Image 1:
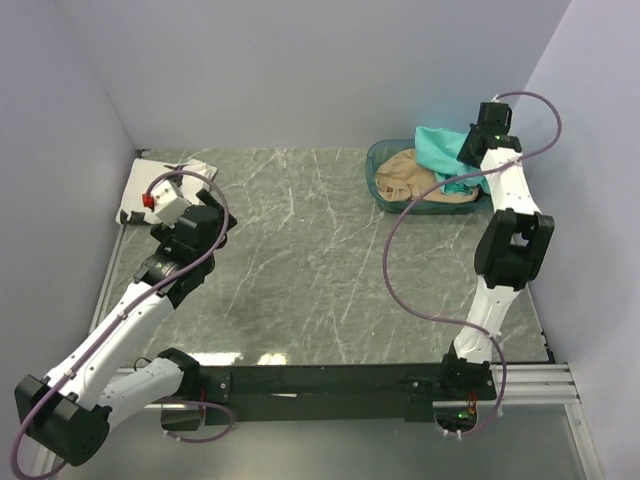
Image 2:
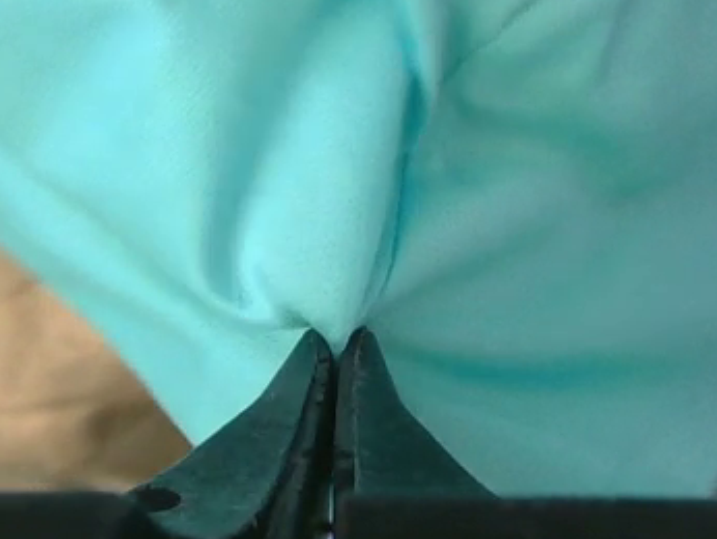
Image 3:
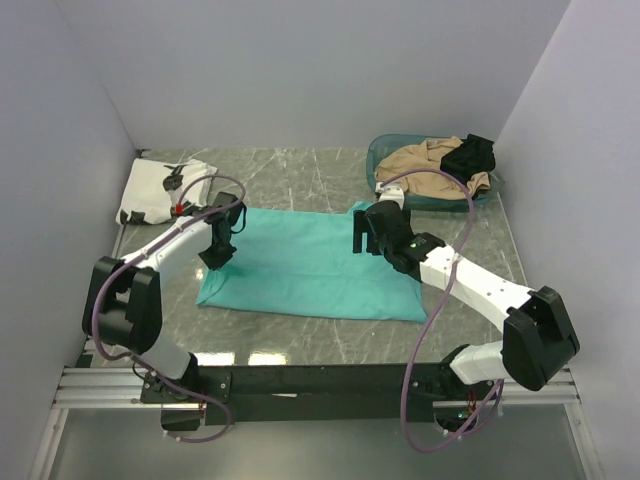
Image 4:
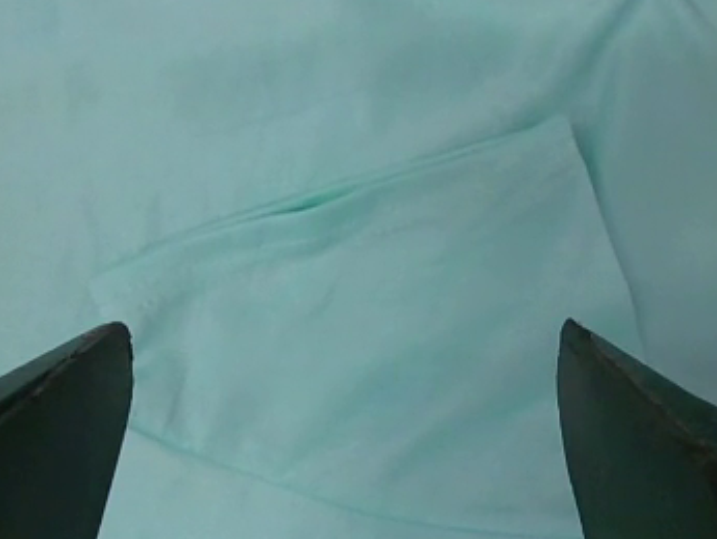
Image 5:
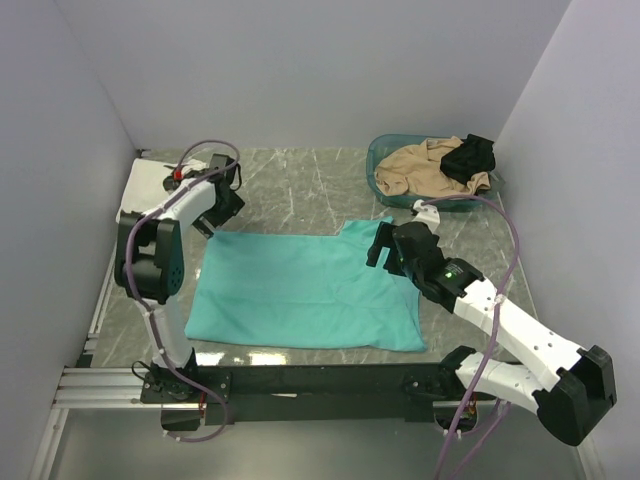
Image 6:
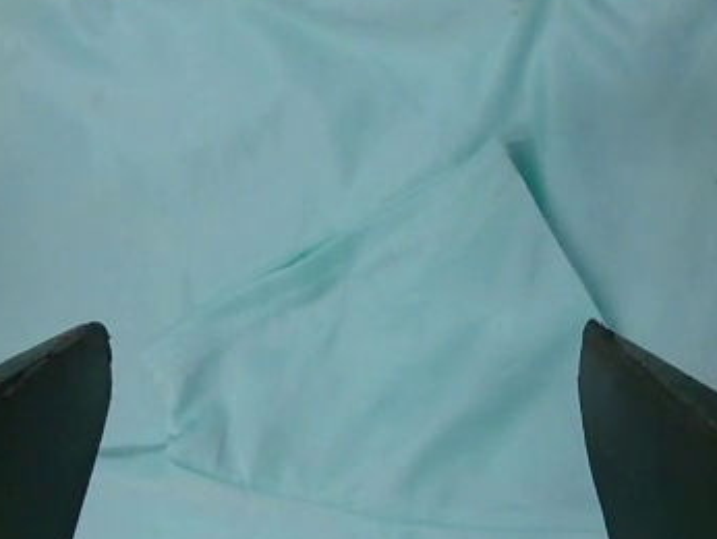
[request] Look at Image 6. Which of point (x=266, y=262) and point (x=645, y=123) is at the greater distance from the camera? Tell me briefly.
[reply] Point (x=266, y=262) is further away.
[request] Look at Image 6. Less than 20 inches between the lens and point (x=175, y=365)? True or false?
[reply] true
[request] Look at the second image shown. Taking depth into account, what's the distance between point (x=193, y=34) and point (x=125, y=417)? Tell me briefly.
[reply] My estimate is 7.1 inches.
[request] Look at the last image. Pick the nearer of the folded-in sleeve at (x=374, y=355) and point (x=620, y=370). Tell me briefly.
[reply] Point (x=620, y=370).
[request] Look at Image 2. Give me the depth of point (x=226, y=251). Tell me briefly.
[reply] Close to 5.9 inches.
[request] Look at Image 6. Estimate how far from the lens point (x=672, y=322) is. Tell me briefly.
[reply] Estimated at 10.4 inches.
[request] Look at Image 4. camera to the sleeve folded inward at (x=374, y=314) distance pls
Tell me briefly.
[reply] The depth is 10.4 inches.
